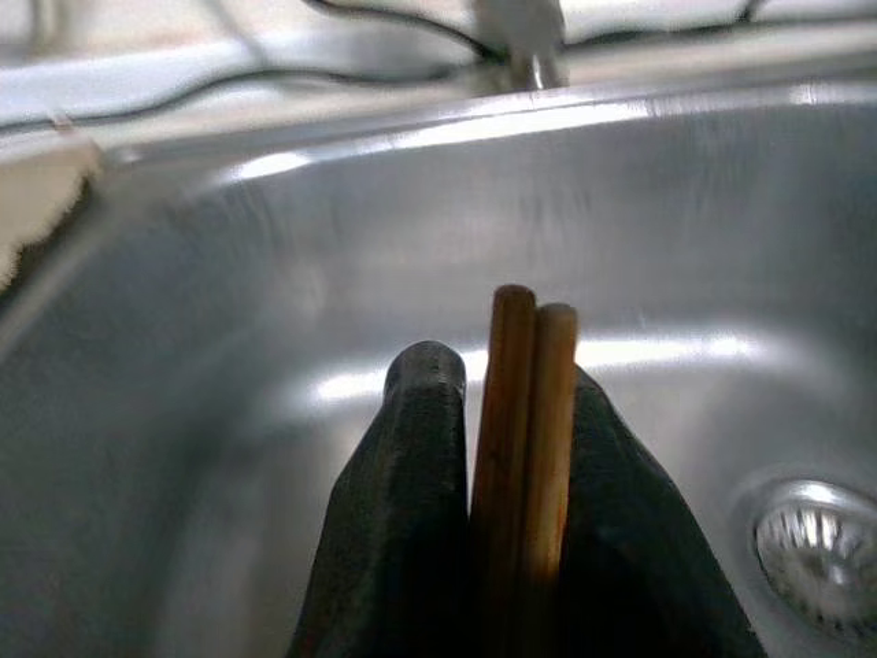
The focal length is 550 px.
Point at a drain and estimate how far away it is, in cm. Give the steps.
Position in the image: (817, 528)
Edges: (816, 483), (816, 624)
Apparent span = 624 - 483 = 141 px
Real span ≈ 7.9 cm
Distance from the camera = focal length × real span / apparent span = 550 × 7.9 / 141 = 30.8 cm
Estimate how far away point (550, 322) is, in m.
0.063
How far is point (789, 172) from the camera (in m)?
0.316
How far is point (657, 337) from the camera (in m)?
0.398
